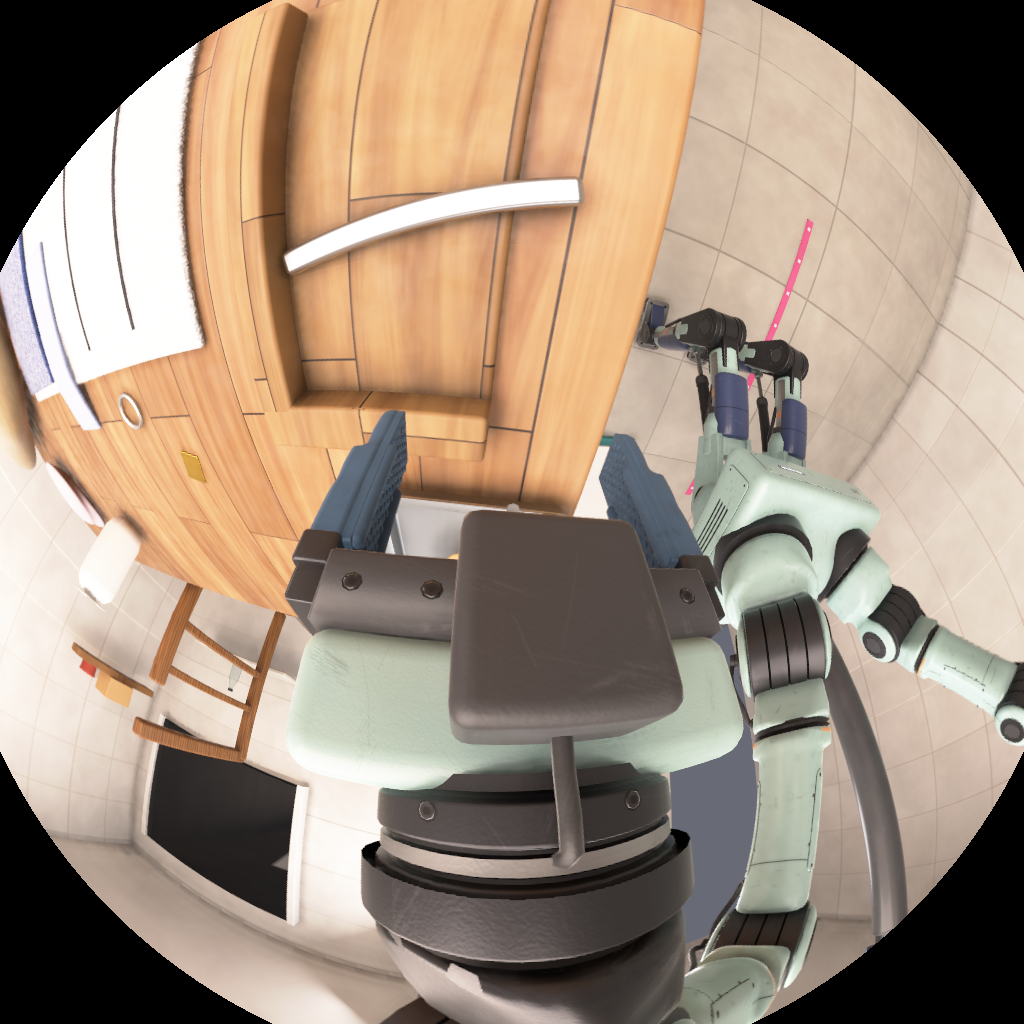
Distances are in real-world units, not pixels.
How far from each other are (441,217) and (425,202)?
17 mm

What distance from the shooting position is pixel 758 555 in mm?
334

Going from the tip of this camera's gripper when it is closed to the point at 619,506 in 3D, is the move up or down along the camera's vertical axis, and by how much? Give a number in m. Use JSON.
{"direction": "down", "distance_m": 0.029}

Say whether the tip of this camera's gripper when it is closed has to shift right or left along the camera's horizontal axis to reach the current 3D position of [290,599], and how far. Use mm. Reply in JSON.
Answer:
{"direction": "left", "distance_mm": 54}

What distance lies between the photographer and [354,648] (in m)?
0.056

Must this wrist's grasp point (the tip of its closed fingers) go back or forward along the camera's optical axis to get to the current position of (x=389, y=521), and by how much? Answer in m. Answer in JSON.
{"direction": "back", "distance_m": 0.032}

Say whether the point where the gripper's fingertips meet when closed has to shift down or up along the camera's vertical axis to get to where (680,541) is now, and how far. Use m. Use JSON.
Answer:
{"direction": "down", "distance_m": 0.041}

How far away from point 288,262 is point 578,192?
22.7 centimetres

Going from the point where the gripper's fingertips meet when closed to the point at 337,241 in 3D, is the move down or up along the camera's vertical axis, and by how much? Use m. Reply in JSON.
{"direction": "up", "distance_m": 0.173}

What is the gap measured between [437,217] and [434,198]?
1.5cm

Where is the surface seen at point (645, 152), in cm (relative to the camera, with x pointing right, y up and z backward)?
(10.0, 26.8, -13.6)

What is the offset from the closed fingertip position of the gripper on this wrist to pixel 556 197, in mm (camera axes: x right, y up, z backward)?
(31, 180, -3)

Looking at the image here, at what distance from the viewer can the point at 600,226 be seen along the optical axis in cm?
19.1

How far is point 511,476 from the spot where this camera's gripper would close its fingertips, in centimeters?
23.3

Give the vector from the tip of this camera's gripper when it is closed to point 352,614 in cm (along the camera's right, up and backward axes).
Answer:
(-3.1, -5.2, 9.4)

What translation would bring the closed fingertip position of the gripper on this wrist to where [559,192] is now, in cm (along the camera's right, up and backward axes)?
(3.3, 18.3, 0.0)

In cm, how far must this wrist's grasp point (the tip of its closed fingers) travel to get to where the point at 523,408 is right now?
18.1

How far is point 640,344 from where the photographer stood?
0.908 meters

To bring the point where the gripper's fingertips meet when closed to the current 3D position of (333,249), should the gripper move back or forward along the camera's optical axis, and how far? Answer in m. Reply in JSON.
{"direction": "forward", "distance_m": 0.025}

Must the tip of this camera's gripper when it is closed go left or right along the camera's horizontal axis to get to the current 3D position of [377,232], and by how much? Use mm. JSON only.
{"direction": "left", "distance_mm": 96}
